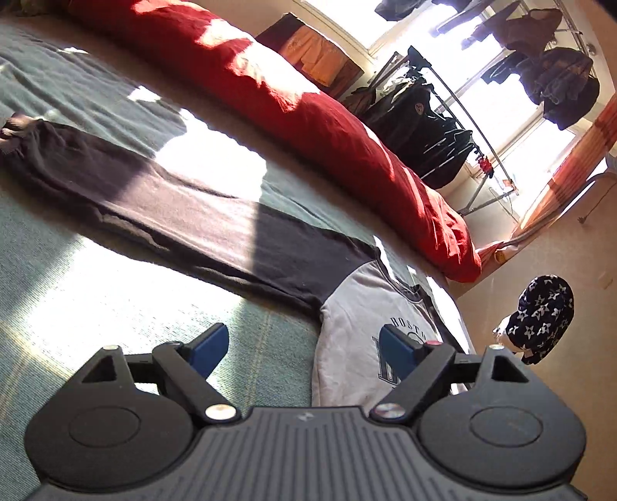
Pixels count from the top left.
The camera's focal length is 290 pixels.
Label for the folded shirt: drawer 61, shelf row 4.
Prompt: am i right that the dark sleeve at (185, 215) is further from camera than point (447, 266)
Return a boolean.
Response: False

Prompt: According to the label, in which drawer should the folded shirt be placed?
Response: The folded shirt should be placed in drawer 61.

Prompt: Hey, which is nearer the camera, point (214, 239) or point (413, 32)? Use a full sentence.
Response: Comparing how far point (214, 239) and point (413, 32) are from the camera, the nearer is point (214, 239).

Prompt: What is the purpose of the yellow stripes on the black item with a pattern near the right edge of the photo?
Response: The black item does not have yellow stripes; it is patterned with white stars.

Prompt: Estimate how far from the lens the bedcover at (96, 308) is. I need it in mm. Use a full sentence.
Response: Looking through the camera, the bedcover at (96, 308) is about 160 mm away.

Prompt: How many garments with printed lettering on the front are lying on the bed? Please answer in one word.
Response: One

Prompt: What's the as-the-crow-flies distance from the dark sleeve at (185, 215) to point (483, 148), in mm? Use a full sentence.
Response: The distance separating the dark sleeve at (185, 215) and point (483, 148) is roughly 2761 mm.

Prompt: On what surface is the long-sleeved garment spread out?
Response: A bed with a greenish cover

